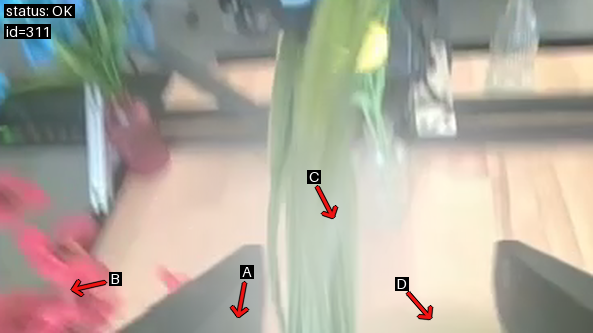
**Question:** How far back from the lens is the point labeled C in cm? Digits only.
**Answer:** 13.2

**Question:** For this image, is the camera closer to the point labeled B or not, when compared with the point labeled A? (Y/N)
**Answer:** N.

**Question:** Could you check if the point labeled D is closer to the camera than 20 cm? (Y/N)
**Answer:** N.

